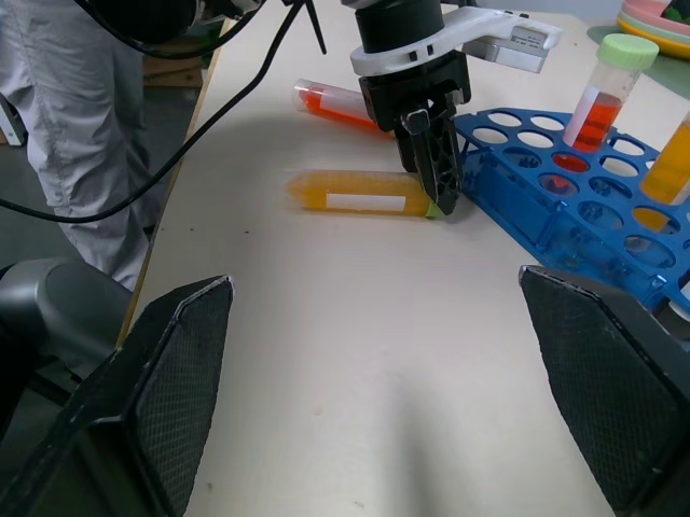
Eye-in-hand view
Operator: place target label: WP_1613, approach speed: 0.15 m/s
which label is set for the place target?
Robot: The place target label is WP_1613.
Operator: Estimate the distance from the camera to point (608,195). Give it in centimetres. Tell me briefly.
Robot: Around 28.9 cm.
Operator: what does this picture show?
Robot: A robot gripper is at the cap end of an orange tube lying on a white table, next to a blue tube rack.
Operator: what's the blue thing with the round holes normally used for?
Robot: It's a rack for holding test tubes upright.
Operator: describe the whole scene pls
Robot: A light-coloured table has two tubes lying on it, one orange and one red, with a black and white robot gripper at the orange one. A blue rack on the right holds more tubes, and some colourful dishes sit in the top right corner. Someone in light trousers is standing by the left edge of the table, and the camera's own two black fingers frame the view.
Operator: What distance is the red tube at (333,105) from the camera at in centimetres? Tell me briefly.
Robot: Looks like 38.5 cm.
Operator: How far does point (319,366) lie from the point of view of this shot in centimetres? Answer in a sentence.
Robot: I'd say 22.8 cm.
